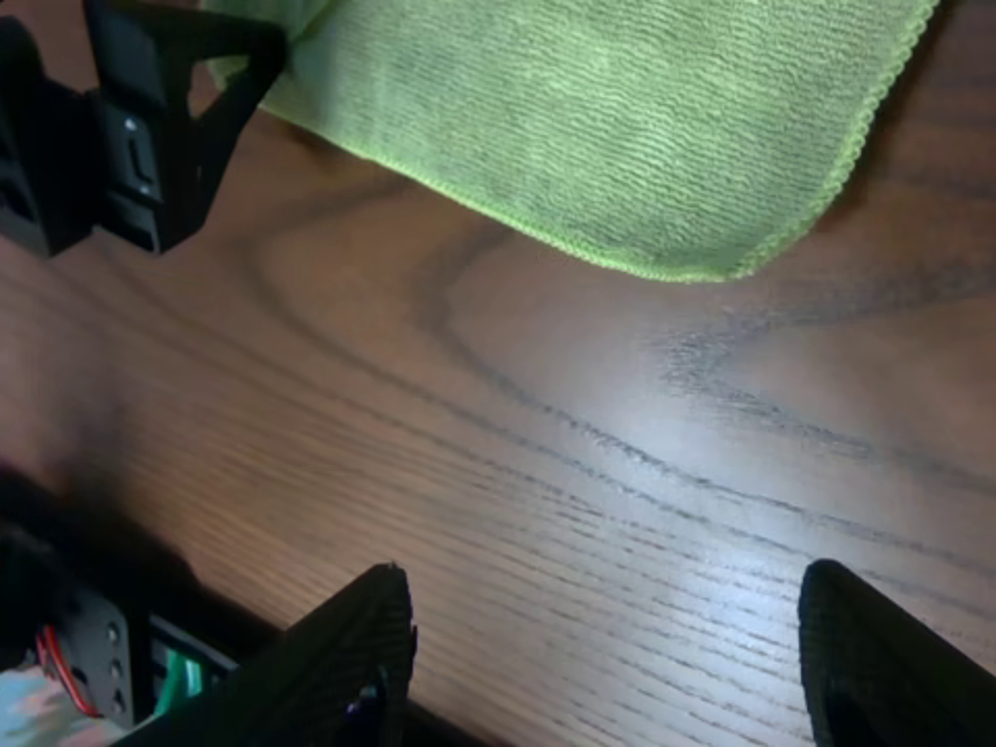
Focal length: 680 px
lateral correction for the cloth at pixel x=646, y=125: right
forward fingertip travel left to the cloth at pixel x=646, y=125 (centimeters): 11.8
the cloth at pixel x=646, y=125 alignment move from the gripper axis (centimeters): right by 1.3, up by 5.6
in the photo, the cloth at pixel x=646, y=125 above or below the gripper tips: above
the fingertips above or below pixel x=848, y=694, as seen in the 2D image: above
